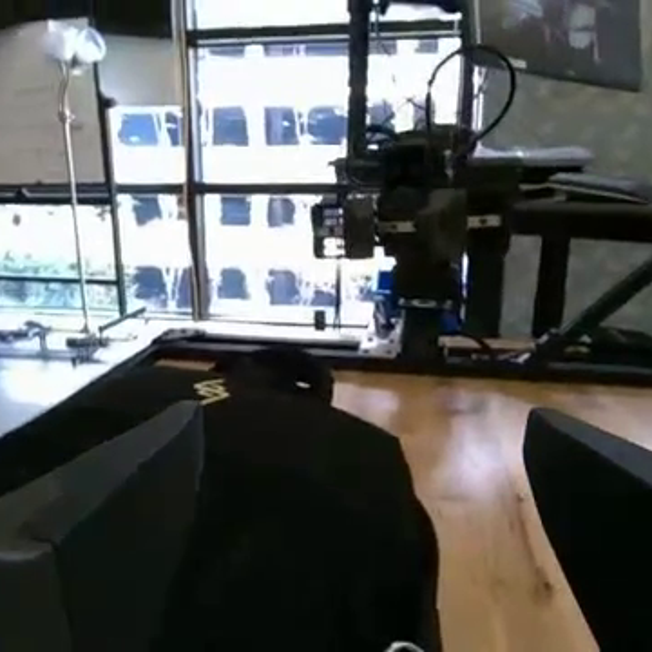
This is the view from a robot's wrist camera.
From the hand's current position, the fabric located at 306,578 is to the left.
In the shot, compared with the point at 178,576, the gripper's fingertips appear higher.
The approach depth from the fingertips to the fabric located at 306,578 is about 0.12 m.
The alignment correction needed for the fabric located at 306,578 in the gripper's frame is 0.01 m left and 0.14 m down.
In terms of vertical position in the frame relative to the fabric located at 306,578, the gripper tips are further up.
